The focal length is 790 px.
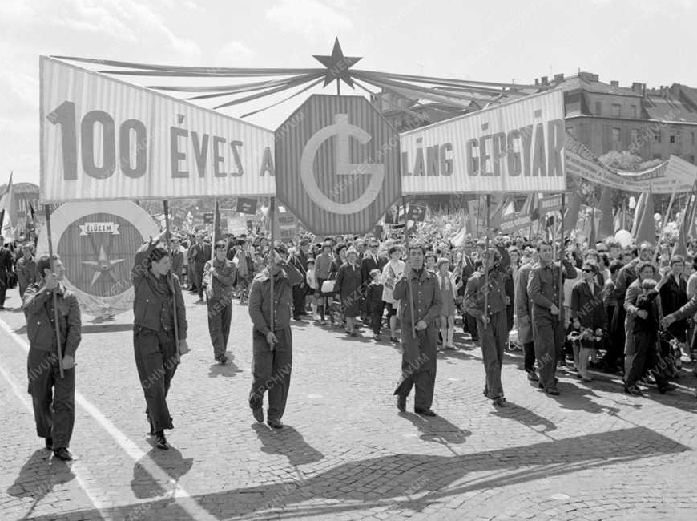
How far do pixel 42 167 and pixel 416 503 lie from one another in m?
4.04

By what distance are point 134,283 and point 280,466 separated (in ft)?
7.60

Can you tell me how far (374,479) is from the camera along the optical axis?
6473mm

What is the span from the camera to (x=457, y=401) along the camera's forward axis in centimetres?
950

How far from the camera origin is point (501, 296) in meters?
9.73

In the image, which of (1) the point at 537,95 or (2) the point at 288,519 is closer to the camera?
(2) the point at 288,519

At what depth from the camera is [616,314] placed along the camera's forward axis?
10989mm

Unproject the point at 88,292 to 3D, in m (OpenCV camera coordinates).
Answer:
(-5.25, 0.66, 16.03)

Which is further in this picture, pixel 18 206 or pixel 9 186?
pixel 18 206

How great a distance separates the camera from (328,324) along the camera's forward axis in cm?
1759

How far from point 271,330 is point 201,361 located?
169 inches

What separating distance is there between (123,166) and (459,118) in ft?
11.7

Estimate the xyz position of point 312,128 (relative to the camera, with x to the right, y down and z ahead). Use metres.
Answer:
(-0.33, -1.24, 7.47)

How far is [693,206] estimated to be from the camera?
1848cm

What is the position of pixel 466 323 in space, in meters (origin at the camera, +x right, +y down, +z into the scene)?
(2.18, 1.16, 14.56)

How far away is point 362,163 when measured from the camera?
7637 millimetres

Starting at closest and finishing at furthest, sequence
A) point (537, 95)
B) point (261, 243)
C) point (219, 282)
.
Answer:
point (537, 95), point (219, 282), point (261, 243)

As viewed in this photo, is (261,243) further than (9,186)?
No

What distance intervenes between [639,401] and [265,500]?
5.45 meters

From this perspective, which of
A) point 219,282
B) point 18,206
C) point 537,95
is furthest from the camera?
point 18,206

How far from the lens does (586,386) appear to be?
10.4 meters

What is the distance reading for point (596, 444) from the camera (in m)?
7.53

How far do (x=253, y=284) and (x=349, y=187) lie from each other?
175cm
